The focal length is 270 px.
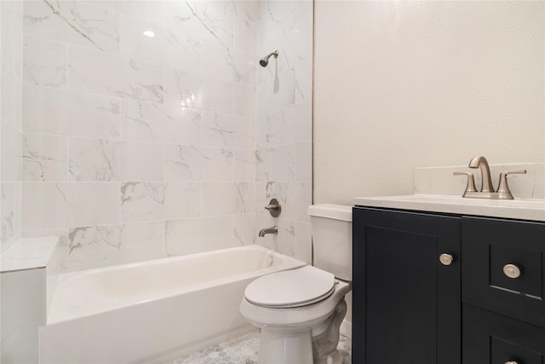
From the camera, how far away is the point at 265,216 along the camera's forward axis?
2.35 meters

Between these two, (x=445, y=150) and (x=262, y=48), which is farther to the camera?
(x=262, y=48)

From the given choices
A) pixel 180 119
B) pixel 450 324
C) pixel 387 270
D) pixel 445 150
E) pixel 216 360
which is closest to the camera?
pixel 450 324

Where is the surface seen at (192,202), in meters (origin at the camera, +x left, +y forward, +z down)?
(0.65, 2.17, 0.16)

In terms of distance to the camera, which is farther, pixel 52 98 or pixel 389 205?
pixel 52 98

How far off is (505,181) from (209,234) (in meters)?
1.92

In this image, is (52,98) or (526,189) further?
(52,98)

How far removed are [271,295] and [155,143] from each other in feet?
4.71

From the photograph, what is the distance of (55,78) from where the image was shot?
1.70 metres

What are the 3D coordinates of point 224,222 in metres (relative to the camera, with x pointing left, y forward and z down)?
(0.42, 2.33, 0.35)

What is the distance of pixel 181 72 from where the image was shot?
2.12 metres

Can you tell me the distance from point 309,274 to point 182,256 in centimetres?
111

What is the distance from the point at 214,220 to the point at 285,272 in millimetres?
969

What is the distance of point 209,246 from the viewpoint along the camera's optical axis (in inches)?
88.4

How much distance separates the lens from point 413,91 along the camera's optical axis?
133cm

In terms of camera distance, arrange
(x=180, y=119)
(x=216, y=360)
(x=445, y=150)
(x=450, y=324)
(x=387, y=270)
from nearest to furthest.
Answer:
(x=450, y=324) < (x=387, y=270) < (x=445, y=150) < (x=216, y=360) < (x=180, y=119)

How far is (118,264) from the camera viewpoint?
6.18 feet

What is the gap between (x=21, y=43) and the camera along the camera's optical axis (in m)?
1.60

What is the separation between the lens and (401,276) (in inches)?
35.9

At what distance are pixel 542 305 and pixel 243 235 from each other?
2017 millimetres

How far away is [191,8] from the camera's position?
7.03 feet

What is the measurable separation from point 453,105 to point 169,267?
197 centimetres

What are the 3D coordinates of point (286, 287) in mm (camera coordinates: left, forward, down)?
(-67, 1288, 506)
